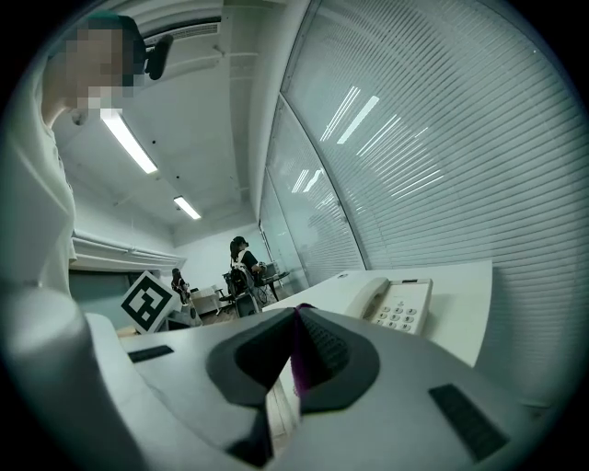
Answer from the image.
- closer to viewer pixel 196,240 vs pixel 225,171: Pixel 225,171
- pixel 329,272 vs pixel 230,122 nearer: Pixel 329,272
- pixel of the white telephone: 397,306
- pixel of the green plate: Green plate not visible
